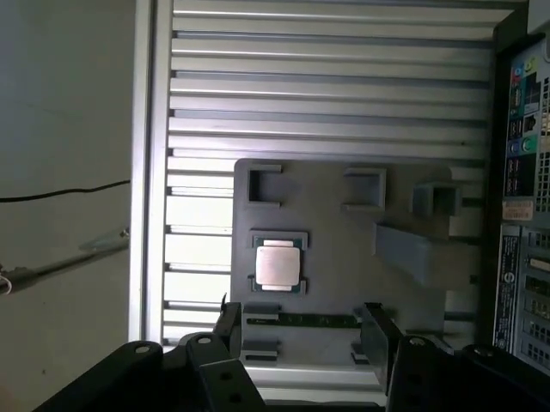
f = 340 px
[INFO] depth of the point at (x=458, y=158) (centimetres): 34.2
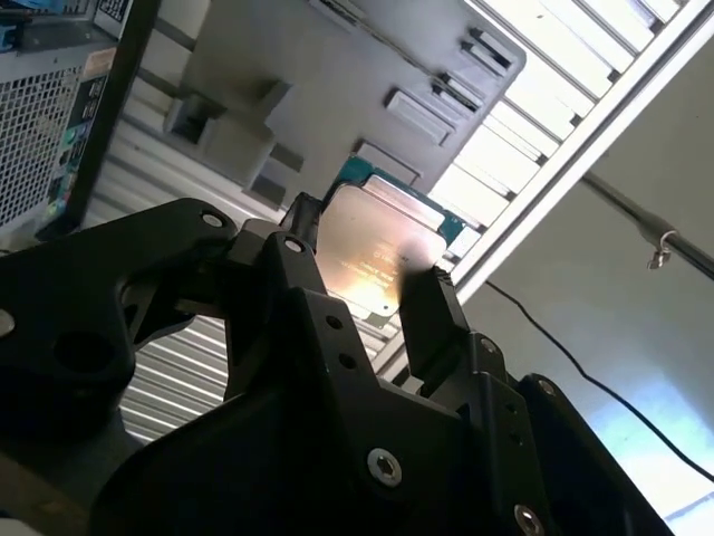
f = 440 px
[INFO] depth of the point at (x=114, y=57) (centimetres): 31.5
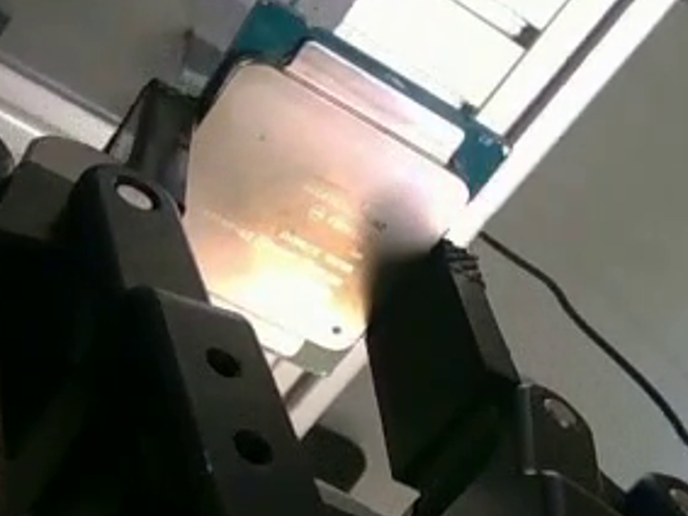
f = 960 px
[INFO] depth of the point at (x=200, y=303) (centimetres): 9.3
